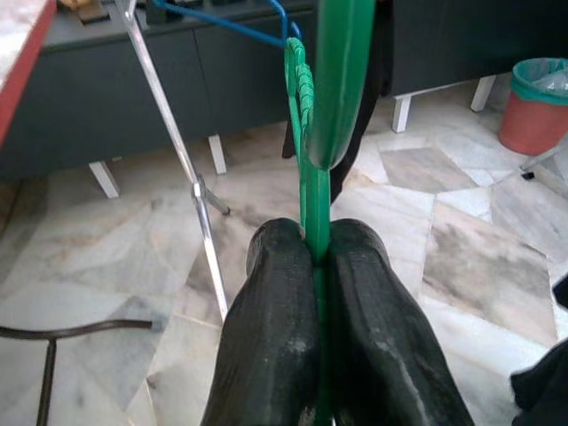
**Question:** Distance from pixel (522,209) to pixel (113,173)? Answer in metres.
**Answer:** Around 1.391 m.

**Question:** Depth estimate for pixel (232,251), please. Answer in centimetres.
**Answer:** 103.7 cm, roughly.

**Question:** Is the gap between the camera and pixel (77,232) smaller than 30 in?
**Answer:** nope

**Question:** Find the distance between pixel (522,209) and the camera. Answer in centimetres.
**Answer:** Close to 109.2 cm.

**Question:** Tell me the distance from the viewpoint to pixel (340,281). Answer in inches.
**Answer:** 2.8 in or so.

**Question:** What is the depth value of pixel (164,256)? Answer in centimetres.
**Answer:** 103.9 cm.

